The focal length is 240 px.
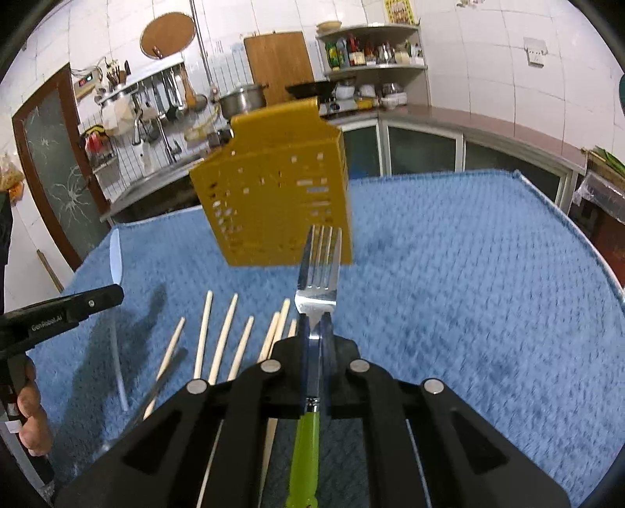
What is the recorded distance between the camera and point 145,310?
0.250 metres

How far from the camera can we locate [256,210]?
228 mm

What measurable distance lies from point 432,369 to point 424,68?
1841mm

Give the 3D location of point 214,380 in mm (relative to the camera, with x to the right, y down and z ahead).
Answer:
(-81, 101, 167)

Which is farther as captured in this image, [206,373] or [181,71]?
[181,71]

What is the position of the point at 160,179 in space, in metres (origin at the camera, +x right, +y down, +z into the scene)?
(-0.700, -0.355, 0.905)

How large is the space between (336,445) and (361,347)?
0.260ft

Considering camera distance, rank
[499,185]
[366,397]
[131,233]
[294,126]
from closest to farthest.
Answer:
[366,397] < [294,126] < [499,185] < [131,233]

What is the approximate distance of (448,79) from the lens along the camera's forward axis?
42.10 inches

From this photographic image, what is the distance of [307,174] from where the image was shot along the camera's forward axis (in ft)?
0.648

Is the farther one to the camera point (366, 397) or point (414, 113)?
point (414, 113)

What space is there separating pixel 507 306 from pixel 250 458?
23.3 cm

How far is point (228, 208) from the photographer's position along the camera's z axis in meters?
0.233

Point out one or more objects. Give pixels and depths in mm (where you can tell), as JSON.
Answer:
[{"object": "metal fork", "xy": [318, 270], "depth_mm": 142}, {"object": "green handle", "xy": [305, 457]}, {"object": "metal utensil", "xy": [164, 371], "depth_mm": 176}, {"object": "yellow perforated utensil holder", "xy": [274, 188], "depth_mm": 211}]

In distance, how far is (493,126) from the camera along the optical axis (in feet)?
2.400

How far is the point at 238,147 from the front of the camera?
0.854 feet

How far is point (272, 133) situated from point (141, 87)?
1.453 m

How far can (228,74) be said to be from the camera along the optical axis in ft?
3.750
